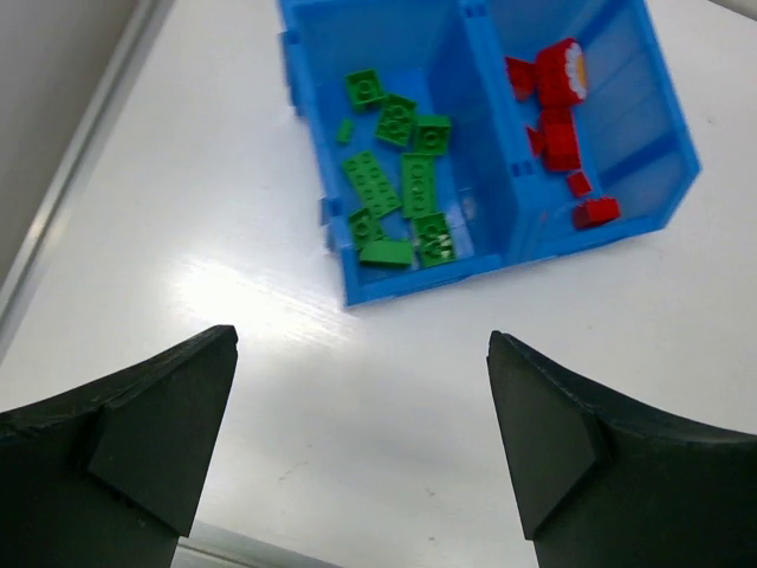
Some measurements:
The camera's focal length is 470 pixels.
the green lego located at column 398, row 115 lateral side relative to the gripper: Right
range to the blue bin located at column 434, row 52 from gripper tips: 14.8 inches
jaw tips to the green lego located at column 398, row 115 forward along the gripper's axis: 13.1 inches
the red lego located at column 593, row 213 left-right relation to gripper: Right
the green brick located at column 432, row 231 L/R of the gripper: Right
